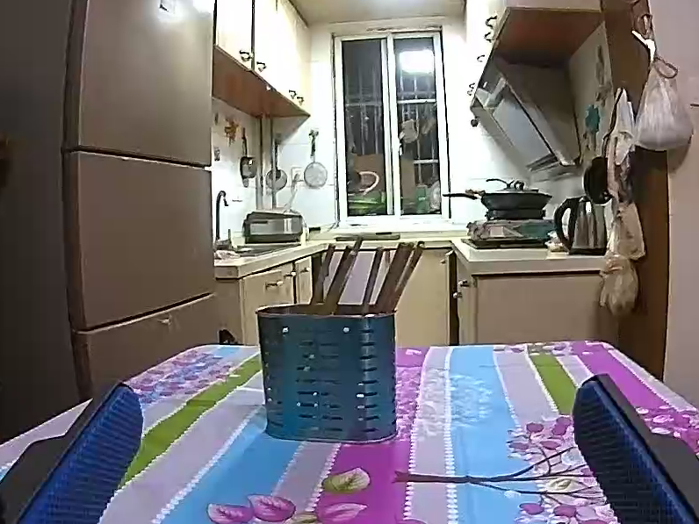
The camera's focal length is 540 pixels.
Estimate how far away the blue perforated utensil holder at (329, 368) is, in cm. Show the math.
Physical size ≈ 14.1 cm
Edge pixels: (263, 375), (393, 373)
Apparent size = √((393 - 263)² + (375 - 373)²) = 130 px
Distance from the camera = focal length · physical size / apparent size = 540 · 14.1 / 130 = 58.6 cm
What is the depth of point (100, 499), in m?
0.090
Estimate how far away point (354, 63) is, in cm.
383.7
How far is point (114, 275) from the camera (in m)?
1.037
